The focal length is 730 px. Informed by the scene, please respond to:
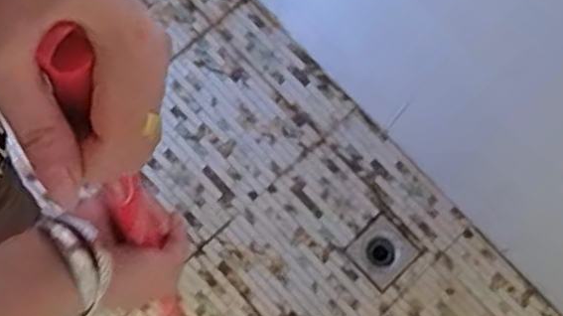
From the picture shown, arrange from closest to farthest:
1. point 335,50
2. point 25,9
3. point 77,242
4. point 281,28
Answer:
1. point 25,9
2. point 77,242
3. point 335,50
4. point 281,28

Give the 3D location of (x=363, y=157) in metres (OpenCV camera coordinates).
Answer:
(0.150, -0.001, 1.321)

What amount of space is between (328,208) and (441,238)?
20.9cm

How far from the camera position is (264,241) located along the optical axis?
1277mm

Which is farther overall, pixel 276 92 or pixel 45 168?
pixel 276 92

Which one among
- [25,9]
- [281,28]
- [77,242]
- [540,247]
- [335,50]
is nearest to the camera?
[25,9]

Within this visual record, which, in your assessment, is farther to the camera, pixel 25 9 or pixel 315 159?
pixel 315 159

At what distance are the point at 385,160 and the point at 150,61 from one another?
3.468 ft

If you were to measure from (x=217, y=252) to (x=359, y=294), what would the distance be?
25.8cm

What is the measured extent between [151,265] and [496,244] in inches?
37.17

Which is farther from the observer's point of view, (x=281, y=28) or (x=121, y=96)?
(x=281, y=28)

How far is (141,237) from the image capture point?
0.463 metres

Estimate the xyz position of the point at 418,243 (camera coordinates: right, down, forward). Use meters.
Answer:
(0.244, 0.153, 1.298)

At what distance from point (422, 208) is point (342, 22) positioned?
37.9 centimetres

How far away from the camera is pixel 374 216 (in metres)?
1.303

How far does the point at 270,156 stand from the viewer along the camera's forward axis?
1.316m

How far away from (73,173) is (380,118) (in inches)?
40.86

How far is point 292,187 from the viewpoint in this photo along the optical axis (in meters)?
1.304

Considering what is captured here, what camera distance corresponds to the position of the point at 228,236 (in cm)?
127.2

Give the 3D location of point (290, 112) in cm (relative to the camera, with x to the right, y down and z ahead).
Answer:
(1.6, -8.3, 133.1)

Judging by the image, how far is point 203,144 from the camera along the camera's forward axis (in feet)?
4.284

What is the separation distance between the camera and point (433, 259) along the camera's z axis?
50.79 inches

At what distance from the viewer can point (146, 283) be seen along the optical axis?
1.604ft
